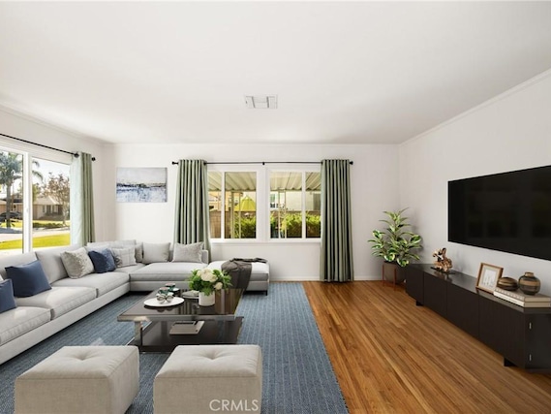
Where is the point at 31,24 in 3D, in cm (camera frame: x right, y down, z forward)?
(-165, -123, 215)

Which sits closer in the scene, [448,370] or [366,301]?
[448,370]

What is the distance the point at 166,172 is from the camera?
6120 millimetres

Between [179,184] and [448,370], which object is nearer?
[448,370]

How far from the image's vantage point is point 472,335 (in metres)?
3.25

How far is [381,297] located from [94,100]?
15.5 ft

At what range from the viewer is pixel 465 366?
2.75m

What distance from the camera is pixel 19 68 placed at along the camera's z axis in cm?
282

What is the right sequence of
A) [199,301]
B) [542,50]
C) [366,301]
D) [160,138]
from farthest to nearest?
[160,138]
[366,301]
[199,301]
[542,50]

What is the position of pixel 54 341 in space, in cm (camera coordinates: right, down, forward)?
(-224, 137, 323)

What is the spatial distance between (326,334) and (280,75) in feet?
8.91

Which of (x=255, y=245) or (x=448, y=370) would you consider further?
(x=255, y=245)

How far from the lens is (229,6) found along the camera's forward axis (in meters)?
1.93

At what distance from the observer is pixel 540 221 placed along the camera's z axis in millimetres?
2766

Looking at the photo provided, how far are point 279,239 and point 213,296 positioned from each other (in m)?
3.00

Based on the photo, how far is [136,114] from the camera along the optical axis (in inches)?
165

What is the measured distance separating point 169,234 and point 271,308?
2841 millimetres

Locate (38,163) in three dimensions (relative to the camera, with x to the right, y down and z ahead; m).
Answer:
(-3.52, -0.65, 4.71)

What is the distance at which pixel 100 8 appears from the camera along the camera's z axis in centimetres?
195

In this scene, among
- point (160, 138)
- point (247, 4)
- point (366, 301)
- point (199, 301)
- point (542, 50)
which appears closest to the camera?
point (247, 4)

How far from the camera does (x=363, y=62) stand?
105 inches

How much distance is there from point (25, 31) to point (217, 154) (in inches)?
155

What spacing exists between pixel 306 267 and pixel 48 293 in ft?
13.4
